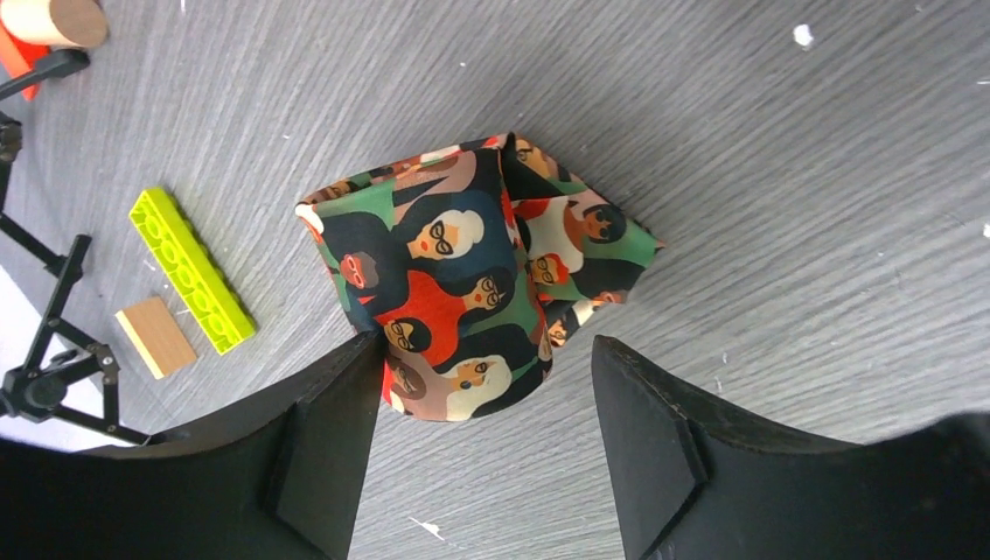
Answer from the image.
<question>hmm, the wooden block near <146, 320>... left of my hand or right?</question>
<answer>left</answer>
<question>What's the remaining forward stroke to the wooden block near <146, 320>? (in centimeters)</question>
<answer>about 11.0 centimeters</answer>
